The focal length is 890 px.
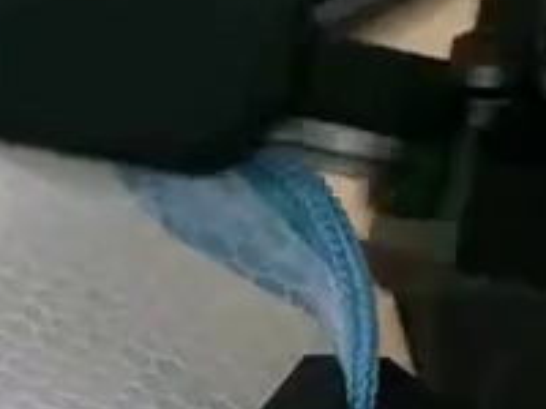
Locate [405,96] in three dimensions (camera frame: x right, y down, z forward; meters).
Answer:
(0.016, -0.013, 0.107)

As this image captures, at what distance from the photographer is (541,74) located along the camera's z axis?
9.8 centimetres

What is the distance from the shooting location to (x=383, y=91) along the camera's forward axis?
0.352 feet

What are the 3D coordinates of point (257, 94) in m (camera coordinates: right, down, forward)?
(-0.002, -0.011, 0.087)

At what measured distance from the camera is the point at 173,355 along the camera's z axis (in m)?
0.17

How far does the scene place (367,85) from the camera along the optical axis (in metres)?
0.11

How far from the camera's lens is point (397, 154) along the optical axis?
108 millimetres

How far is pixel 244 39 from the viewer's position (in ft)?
0.28

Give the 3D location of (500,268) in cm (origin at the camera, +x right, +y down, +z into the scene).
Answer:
(2.5, 0.7, 9.5)

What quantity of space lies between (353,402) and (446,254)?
19 mm

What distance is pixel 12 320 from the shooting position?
17.8 cm

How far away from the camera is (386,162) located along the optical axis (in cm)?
10.9

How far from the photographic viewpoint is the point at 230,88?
86 mm

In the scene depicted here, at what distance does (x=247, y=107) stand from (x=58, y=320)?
0.10 meters
